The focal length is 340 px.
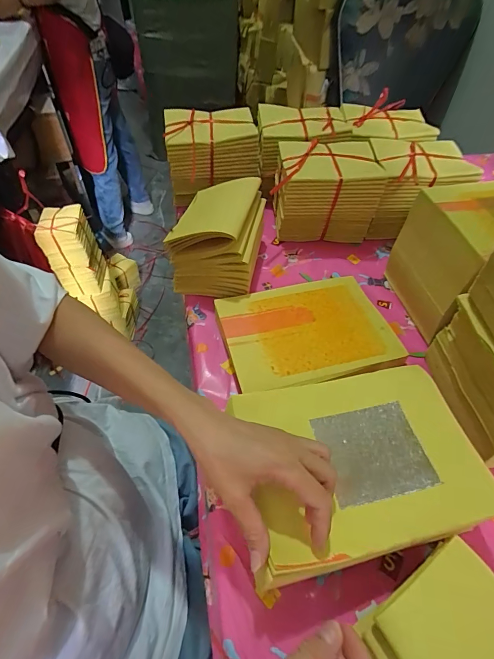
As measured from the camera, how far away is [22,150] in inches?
48.87

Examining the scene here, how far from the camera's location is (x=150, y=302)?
1.43m

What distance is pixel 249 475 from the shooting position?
0.28m

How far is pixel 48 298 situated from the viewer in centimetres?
33.3

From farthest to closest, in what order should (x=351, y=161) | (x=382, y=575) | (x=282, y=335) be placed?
(x=351, y=161)
(x=282, y=335)
(x=382, y=575)

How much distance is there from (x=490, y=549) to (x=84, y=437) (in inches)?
18.47

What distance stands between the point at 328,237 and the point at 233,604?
56.2 cm

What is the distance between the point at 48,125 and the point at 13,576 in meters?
1.40

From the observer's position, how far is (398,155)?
572 millimetres

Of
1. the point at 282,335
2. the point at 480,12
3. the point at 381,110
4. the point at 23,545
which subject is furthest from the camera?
the point at 480,12

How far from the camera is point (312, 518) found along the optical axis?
0.885ft

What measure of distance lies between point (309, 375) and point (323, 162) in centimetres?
34.1

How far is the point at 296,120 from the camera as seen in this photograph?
626 mm

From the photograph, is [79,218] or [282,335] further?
[79,218]

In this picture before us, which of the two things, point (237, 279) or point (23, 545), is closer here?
point (23, 545)

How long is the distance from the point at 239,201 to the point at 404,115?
39.5 centimetres

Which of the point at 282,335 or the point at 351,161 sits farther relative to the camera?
the point at 351,161

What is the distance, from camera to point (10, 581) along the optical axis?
0.22m

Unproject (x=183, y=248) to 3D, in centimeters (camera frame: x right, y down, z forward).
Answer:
(-9.1, -11.6, 48.8)

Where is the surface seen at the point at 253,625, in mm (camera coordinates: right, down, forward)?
(6, 263, 305)

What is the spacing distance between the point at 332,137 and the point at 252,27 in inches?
58.01

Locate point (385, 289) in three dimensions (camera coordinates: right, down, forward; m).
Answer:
(0.229, -0.066, 0.566)

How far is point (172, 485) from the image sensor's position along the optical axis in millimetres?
529
